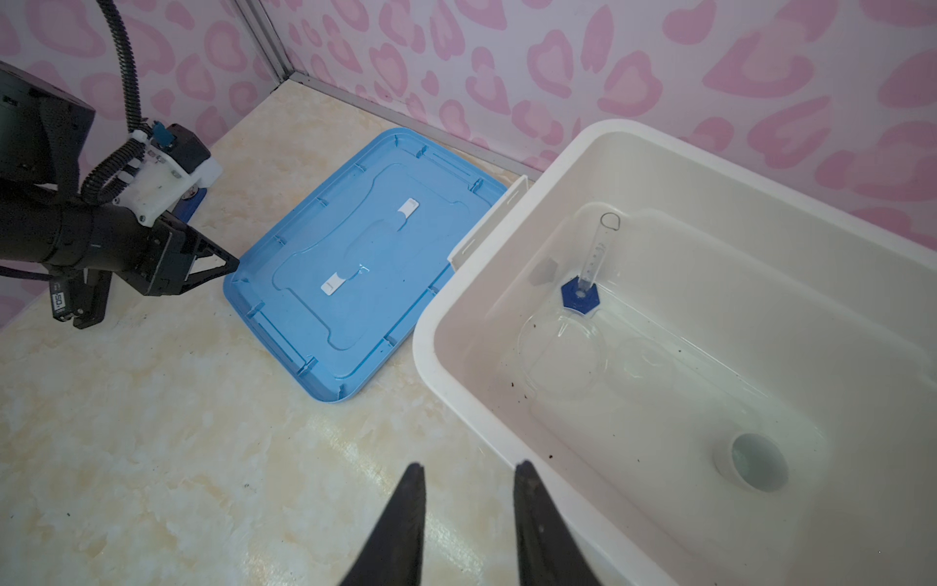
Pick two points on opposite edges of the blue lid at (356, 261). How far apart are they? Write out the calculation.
Actual span ≈ 34.0 cm
Edges: (272, 353), (455, 154)
Span in the image = √((455 - 272)² + (353 - 154)²) = 270 px
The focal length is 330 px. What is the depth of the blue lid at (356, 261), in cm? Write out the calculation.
Distance = focal length × actual span / span in the image = 330 × 34.0 / 270 = 41.6 cm
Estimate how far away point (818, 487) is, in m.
0.279
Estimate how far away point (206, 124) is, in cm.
60.6
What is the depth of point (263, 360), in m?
0.388
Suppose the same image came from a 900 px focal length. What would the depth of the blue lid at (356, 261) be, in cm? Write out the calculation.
Distance = focal length × actual span / span in the image = 900 × 34.0 / 270 = 113.3 cm
